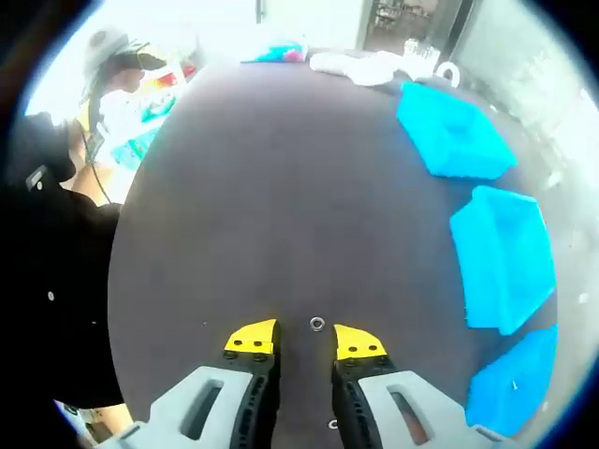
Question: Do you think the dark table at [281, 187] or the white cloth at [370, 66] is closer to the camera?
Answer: the dark table

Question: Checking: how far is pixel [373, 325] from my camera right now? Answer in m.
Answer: 0.125 m

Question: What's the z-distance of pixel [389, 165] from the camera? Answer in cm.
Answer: 17.9 cm

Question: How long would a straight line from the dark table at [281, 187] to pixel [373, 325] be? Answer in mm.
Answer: 130 mm

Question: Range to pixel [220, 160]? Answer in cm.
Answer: 17.2 cm

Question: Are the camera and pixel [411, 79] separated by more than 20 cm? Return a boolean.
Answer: true

